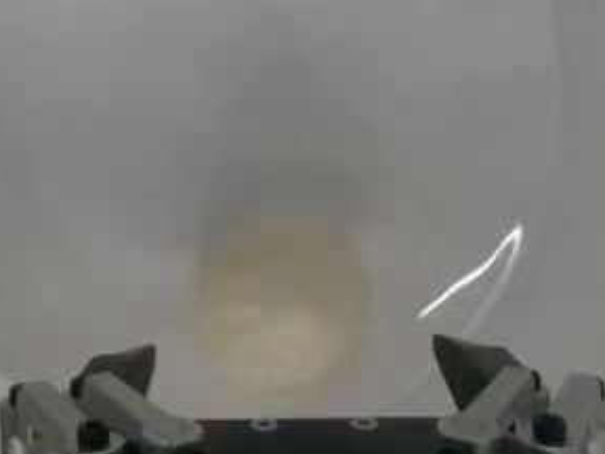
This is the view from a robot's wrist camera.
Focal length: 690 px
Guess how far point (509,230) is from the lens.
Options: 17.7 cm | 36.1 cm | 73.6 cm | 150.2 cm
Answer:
36.1 cm
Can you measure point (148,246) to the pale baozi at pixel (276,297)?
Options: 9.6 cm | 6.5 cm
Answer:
6.5 cm
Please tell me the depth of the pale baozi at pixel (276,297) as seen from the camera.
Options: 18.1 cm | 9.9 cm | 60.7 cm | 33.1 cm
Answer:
33.1 cm
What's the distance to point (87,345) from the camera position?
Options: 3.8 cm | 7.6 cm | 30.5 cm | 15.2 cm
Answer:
30.5 cm
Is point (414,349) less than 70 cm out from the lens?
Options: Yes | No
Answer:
Yes
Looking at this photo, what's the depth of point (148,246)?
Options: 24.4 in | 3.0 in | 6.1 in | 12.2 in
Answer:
12.2 in
